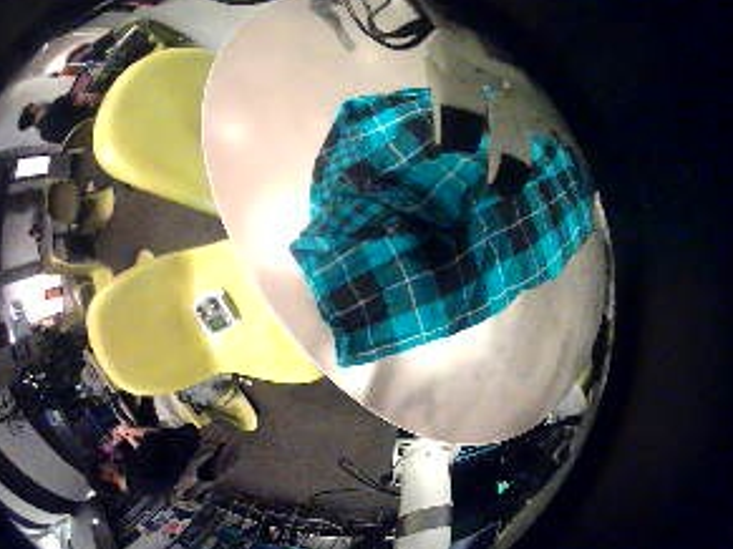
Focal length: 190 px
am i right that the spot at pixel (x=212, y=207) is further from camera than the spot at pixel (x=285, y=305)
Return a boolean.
true
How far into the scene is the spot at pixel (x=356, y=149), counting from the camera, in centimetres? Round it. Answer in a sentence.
Seen from the camera, the spot at pixel (x=356, y=149) lies at a depth of 15cm.
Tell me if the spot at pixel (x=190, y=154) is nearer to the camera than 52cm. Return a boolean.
true
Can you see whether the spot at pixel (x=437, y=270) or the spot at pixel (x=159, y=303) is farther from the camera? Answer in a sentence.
As for the spot at pixel (x=437, y=270) and the spot at pixel (x=159, y=303), the farther away is the spot at pixel (x=159, y=303).
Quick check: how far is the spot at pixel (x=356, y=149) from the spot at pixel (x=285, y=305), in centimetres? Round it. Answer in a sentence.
The estimated distance from the spot at pixel (x=285, y=305) to the spot at pixel (x=356, y=149) is 16cm.
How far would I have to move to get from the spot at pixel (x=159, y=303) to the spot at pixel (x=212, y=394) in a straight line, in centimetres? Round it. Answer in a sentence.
The spot at pixel (x=159, y=303) and the spot at pixel (x=212, y=394) are 72cm apart.
